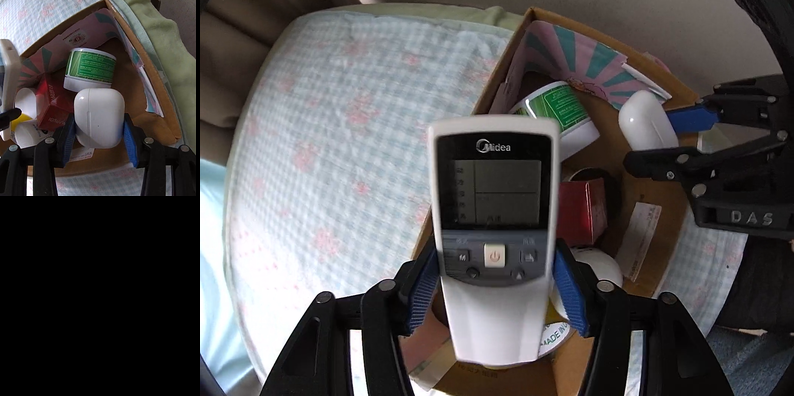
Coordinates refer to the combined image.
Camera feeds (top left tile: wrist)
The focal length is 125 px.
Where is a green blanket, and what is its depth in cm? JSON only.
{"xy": [175, 52], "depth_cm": 19.5}
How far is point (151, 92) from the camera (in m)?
0.120
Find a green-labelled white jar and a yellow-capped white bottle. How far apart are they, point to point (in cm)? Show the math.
Green-labelled white jar: pixel (91, 70), depth ≈ 15.1 cm
Yellow-capped white bottle: pixel (25, 129), depth ≈ 13.5 cm
Difference in the image plane ≈ 11.5 cm
Depth difference = 15.1 − 13.5 = 1.6 cm
Total distance = √(difference in the image plane² + depth difference²) = √(11.5² + 1.6²) = 11.6 cm
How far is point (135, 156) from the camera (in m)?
0.065
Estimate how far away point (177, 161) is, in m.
0.057
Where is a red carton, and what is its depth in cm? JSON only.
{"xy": [55, 107], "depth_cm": 14.4}
